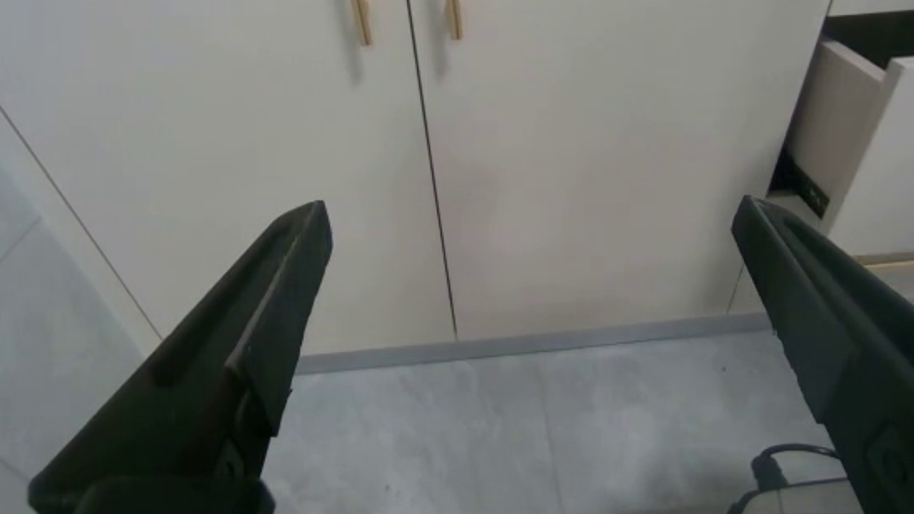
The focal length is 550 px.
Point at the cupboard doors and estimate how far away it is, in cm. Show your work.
Position in the image: (514, 119)
Edge pixels: (429, 136), (784, 136)
Span in the image = 784 - 429 = 355 px
Physical span ~ 40.0 cm
Depth = focal length * physical span / span in the image = 550 * 40.0 / 355 = 62.0 cm
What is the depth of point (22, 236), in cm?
57.2
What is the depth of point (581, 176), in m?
0.627
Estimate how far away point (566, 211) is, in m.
0.659
